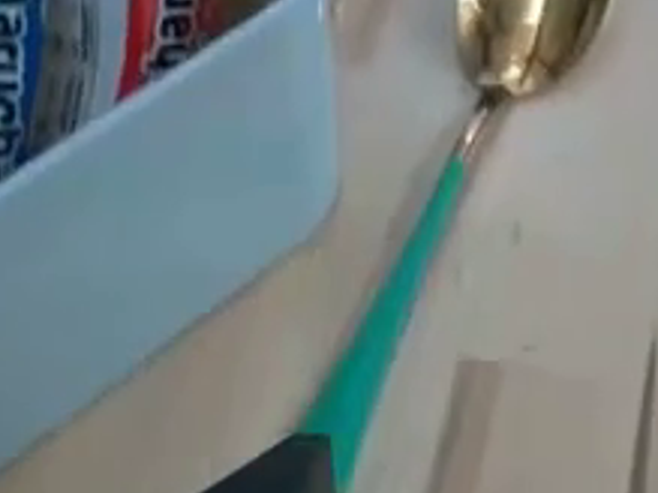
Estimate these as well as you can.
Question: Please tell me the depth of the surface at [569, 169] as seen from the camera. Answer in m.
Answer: 0.250 m.

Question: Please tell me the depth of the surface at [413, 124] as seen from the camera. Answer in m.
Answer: 0.265 m.

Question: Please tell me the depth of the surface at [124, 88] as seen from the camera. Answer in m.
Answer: 0.217 m.

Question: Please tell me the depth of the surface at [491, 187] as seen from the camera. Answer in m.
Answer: 0.251 m.

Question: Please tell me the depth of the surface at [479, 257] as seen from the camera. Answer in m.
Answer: 0.242 m.

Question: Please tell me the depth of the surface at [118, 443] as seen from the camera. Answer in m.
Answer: 0.232 m.

